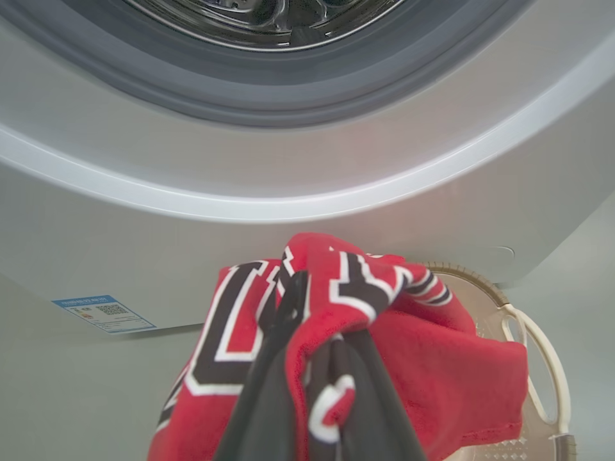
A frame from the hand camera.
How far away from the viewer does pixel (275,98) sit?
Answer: ~181 millimetres
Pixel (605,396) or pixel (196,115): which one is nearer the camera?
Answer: pixel (196,115)
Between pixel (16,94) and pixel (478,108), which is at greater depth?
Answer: pixel (478,108)
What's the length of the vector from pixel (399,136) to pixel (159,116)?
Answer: ~147 millimetres
